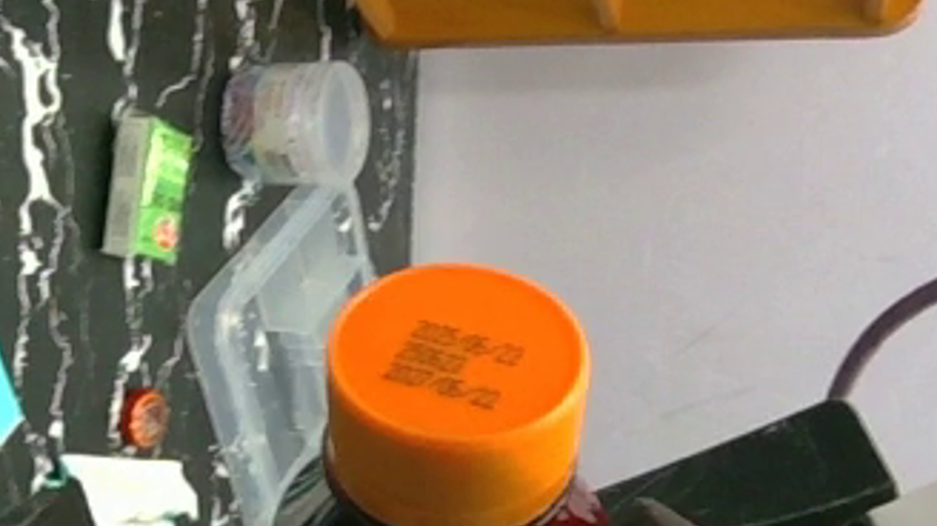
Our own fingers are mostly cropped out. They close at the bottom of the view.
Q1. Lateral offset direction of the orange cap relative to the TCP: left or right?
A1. Right.

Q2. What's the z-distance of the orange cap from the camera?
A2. Approximately 11.8 cm.

